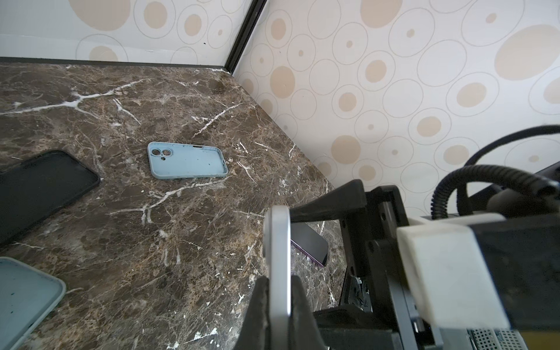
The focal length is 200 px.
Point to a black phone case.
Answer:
[39, 187]

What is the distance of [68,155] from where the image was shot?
0.285 metres

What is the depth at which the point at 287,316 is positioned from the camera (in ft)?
0.224

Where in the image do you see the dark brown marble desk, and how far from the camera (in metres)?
(151, 242), 0.290 metres

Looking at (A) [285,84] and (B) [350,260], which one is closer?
(B) [350,260]

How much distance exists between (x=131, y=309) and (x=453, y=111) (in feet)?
2.677

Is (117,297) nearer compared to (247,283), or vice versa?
(117,297)

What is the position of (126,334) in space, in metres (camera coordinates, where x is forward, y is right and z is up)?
(0.226, -0.174, -0.173)

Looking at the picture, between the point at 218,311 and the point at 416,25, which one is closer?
the point at 218,311

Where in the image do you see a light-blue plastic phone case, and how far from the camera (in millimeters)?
(188, 160), 405 millimeters

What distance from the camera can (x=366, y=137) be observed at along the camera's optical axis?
0.680 metres

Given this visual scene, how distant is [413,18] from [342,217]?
0.623 meters

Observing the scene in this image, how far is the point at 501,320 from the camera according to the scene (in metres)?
0.060

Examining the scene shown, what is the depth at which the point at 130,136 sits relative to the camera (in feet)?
1.198

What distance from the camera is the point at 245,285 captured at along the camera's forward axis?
0.334 meters

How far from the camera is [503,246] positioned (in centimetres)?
6.4

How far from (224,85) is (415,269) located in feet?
2.314

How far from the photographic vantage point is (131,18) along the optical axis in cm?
44.0

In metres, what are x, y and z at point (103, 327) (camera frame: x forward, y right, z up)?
(0.219, -0.195, -0.160)

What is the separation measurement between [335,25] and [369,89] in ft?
0.690
